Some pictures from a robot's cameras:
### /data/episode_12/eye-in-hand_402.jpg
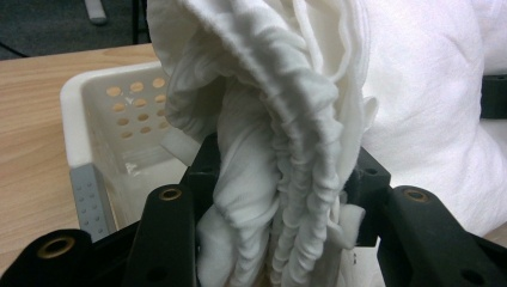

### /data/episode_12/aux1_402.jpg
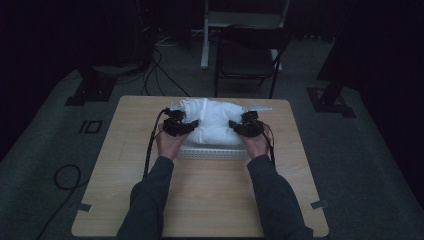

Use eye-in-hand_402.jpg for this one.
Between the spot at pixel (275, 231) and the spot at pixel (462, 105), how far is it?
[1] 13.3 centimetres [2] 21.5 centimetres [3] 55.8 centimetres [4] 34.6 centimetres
1
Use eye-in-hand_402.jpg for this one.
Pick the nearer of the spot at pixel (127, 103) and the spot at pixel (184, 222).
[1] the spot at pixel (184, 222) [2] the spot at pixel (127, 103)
1
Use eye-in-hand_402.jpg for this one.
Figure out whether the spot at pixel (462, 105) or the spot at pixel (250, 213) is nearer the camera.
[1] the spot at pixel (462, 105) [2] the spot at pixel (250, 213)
2
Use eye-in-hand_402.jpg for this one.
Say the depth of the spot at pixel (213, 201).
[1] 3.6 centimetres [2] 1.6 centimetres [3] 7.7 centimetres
3
